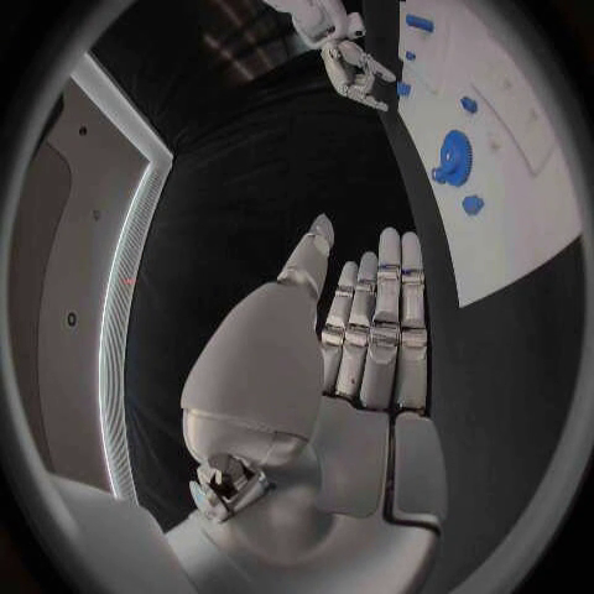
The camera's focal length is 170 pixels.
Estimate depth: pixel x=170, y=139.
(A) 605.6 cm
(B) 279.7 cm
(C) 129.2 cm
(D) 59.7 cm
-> (C)
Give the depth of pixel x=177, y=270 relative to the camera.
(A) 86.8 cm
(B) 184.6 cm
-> (A)
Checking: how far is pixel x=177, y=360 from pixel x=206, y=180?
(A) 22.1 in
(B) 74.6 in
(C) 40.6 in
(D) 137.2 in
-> (C)
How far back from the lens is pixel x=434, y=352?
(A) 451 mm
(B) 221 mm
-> (B)
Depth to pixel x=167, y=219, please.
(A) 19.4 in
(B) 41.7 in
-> (B)
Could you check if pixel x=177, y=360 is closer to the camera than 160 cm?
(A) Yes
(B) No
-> (A)
